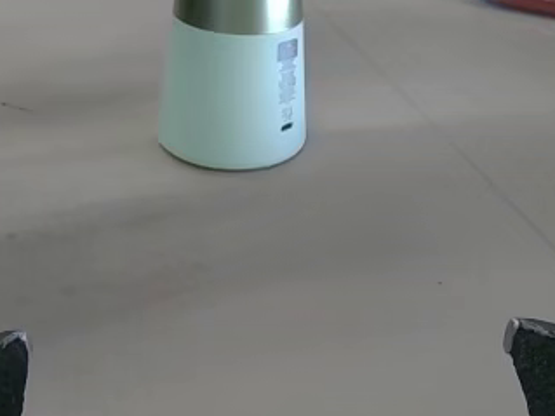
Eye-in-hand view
Question: Tell me which of the point at x=206, y=263 and the point at x=127, y=338 sits nearer to the lens.
Answer: The point at x=127, y=338.

Question: Which is further into the scene, the point at x=145, y=150 or the point at x=35, y=263?
Answer: The point at x=145, y=150.

Question: What's the as-the-crow-flies distance from the point at x=13, y=181 to the point at x=407, y=169?
Answer: ~20.0cm.

Question: dist the point at x=145, y=150 to the point at x=35, y=263?
Answer: ~10.3cm.

Question: Please estimate how far the point at x=481, y=166 lies from the point at x=127, y=338.
Answer: ~21.4cm.

